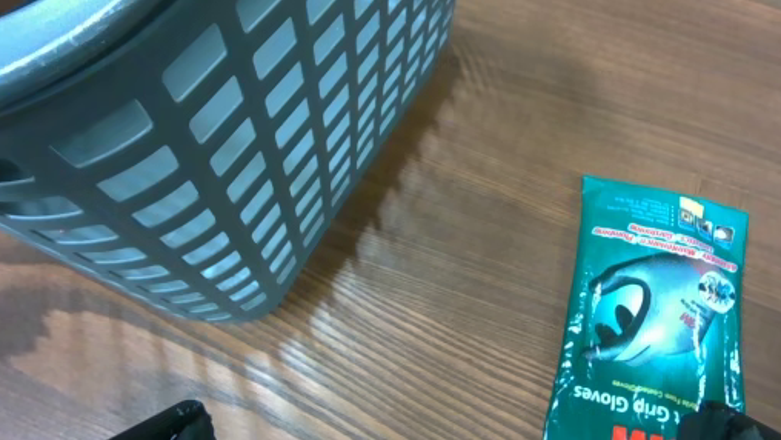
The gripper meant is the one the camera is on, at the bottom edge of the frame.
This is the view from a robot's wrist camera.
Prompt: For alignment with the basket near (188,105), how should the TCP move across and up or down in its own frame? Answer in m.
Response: Left by 0.088 metres, up by 0.043 metres.

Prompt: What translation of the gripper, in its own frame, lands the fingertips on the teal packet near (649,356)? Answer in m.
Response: Right by 0.139 metres, down by 0.151 metres, forward by 0.214 metres.

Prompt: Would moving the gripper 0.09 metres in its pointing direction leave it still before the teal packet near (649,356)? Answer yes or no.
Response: Yes.

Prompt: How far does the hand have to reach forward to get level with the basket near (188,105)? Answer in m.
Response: 0.098 metres.

